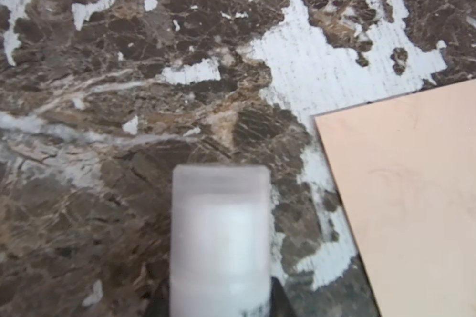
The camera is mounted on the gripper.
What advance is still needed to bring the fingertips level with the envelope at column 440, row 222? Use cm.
Roughly 3.2 centimetres.

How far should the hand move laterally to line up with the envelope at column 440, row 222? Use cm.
9.0 centimetres to the right.

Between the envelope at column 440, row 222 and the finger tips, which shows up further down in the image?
The finger tips.

